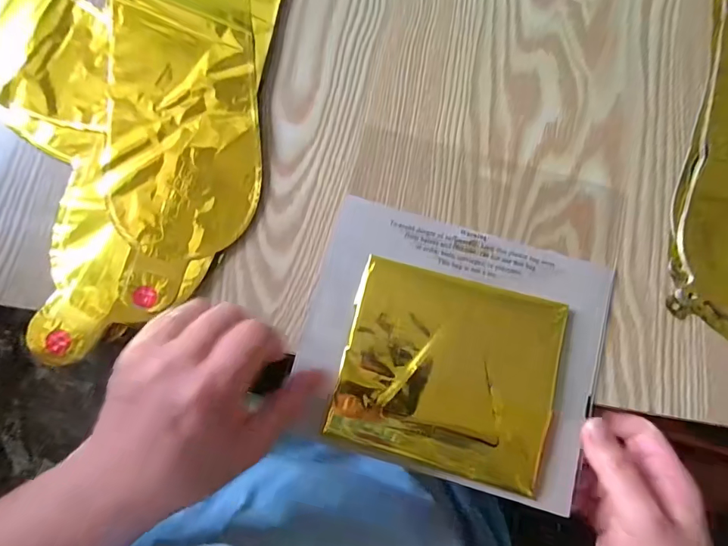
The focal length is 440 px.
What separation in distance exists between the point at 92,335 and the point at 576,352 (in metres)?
0.314

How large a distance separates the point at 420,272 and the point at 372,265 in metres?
0.033

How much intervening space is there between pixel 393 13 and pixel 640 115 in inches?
7.87

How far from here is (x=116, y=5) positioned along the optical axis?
1.051 ft

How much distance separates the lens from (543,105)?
0.322m

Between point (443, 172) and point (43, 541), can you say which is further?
point (443, 172)

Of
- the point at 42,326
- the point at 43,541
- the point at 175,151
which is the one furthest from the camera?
the point at 175,151

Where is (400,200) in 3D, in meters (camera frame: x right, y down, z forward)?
(0.026, -0.052, 0.307)

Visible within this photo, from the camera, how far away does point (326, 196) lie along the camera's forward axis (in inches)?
12.16

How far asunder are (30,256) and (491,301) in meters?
0.323

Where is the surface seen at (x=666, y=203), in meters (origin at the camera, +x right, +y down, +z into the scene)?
(0.216, -0.050, 0.311)

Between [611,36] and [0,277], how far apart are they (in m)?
0.478

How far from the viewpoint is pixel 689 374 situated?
0.291 m

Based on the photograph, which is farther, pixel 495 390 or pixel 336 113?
pixel 336 113

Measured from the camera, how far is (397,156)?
0.315 m

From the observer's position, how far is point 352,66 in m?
0.327

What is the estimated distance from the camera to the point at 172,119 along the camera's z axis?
12.21 inches

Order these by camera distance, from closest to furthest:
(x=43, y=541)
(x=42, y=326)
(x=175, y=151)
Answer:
(x=43, y=541), (x=42, y=326), (x=175, y=151)

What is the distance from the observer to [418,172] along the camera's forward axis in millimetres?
313

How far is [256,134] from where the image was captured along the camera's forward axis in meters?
0.312

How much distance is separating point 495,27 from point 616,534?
1.135ft

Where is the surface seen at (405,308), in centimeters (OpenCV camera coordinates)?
(2.8, 2.4, 29.1)
